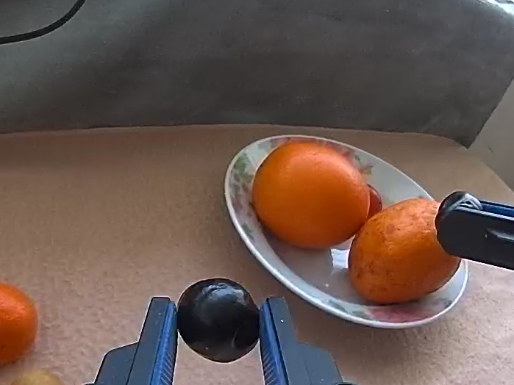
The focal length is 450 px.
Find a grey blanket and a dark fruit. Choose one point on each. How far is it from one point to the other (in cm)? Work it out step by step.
Grey blanket: pixel (229, 9), depth ≈ 28.2 cm
Dark fruit: pixel (217, 311), depth ≈ 11.6 cm
Gap in the image plane ≈ 15.3 cm
Depth gap = 28.2 - 11.6 = 16.6 cm
Total distance = sqrt(gap in the image plane^2 + depth gap^2) = sqrt(15.3^2 + 16.6^2) = 22.6 cm
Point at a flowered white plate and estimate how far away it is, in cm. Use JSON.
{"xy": [319, 291], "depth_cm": 24.7}
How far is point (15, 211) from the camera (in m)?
0.249
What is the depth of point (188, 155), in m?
0.334
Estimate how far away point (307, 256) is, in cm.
27.8
